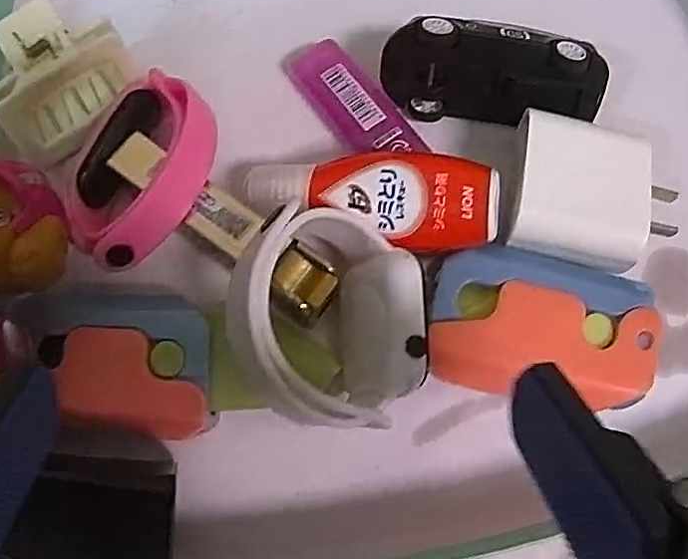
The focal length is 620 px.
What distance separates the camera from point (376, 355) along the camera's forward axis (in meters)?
0.160

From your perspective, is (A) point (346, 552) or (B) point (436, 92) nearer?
(A) point (346, 552)

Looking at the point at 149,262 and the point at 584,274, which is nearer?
the point at 584,274

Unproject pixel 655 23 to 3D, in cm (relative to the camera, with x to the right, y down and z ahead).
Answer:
(13.3, -10.0, 21.6)

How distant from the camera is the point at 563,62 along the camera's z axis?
0.173 metres

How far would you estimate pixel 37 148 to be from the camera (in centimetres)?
19.3

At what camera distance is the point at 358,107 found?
19.3cm

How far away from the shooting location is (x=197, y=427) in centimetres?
16.4

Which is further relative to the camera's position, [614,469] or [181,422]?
[181,422]

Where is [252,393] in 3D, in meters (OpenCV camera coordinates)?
(-0.025, 0.032, 0.169)

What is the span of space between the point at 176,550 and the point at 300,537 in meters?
0.038

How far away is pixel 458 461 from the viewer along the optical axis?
0.177m

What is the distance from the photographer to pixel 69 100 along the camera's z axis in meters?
0.186

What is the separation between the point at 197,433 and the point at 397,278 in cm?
7.0

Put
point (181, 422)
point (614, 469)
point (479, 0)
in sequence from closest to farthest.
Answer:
point (614, 469), point (181, 422), point (479, 0)

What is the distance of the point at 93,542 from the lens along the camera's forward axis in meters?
0.132

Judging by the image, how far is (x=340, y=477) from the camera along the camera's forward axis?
0.580ft

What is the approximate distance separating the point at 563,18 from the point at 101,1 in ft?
0.626

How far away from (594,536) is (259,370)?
0.090 metres

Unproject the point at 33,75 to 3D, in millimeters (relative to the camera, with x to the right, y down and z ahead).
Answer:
(-96, -62, 165)

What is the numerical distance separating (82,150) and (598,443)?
0.173m

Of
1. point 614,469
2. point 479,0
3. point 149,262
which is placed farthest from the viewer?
point 479,0

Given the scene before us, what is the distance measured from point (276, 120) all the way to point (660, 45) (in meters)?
0.159
